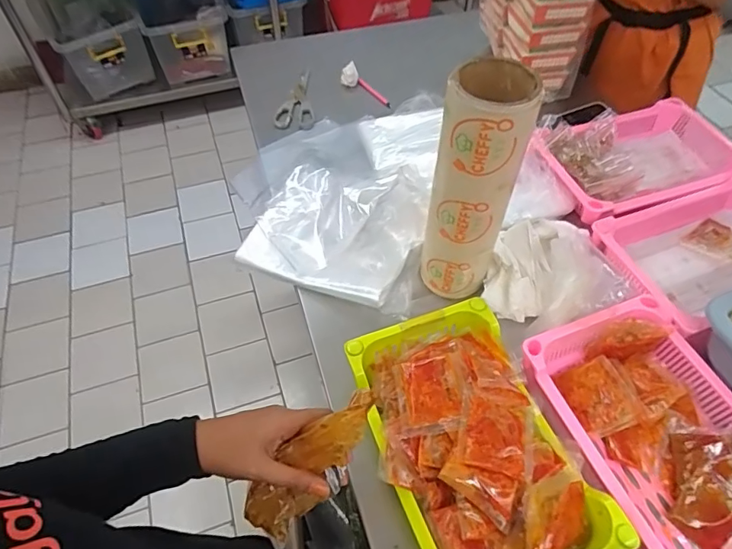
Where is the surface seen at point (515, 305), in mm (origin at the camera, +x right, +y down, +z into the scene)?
(198, 41, 646)

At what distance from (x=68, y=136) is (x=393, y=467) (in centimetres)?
198.0

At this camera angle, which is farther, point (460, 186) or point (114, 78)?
point (114, 78)

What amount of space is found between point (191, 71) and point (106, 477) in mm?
1839

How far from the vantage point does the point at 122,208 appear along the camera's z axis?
178.6cm

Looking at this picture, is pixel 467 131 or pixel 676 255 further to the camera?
pixel 676 255

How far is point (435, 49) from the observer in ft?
3.619

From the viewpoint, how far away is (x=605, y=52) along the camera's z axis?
0.980m

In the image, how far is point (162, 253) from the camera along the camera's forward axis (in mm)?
1662

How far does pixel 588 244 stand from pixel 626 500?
34.5 centimetres

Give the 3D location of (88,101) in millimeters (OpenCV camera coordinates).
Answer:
(-1046, -655, 1839)

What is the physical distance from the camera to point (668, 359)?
0.601 meters

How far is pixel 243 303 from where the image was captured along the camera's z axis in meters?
1.579

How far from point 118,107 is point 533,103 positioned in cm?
187.3

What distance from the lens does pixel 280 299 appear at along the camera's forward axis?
1578mm

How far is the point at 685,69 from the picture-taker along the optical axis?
931mm

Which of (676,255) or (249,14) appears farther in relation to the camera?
(249,14)

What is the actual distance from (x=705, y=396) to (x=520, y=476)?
0.856ft

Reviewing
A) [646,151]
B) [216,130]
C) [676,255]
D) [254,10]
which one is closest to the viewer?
[676,255]

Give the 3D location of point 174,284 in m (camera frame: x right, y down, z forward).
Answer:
(-0.632, 0.031, 1.606)

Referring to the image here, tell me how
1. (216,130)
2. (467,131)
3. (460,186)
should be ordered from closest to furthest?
(467,131) < (460,186) < (216,130)

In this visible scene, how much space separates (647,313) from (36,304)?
166.5 cm

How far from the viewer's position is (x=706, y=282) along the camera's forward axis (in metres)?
0.696
